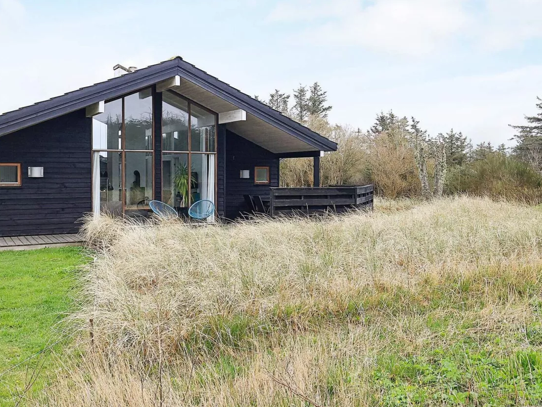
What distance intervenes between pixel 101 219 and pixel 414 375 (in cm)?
763

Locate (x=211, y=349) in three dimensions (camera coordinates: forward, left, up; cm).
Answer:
(403, 46, -114)

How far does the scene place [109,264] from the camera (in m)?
6.03

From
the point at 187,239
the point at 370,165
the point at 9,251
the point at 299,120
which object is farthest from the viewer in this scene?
the point at 299,120

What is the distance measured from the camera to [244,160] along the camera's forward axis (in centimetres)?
1437

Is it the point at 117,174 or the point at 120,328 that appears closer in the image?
the point at 120,328

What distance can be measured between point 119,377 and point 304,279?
240 cm

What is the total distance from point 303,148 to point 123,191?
4634 millimetres

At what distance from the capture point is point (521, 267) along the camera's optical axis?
598 cm

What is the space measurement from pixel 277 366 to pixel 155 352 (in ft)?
3.45

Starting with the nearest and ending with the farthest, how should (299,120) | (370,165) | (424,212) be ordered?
(424,212)
(370,165)
(299,120)

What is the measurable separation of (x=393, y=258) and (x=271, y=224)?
2.50 metres

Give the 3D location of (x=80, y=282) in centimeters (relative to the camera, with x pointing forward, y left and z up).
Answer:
(601, 219, -90)

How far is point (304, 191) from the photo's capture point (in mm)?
11308

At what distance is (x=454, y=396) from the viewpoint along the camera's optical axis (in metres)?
2.85

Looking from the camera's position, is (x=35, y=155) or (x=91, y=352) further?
(x=35, y=155)

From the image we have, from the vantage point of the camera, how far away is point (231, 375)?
3.45 metres

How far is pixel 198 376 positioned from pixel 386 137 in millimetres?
20962

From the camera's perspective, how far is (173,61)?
10.7 meters

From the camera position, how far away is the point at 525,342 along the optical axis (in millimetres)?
3651

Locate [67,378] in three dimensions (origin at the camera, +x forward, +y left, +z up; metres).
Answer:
(3.48, 1.35, -1.17)

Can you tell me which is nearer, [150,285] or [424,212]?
[150,285]

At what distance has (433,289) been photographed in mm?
5450
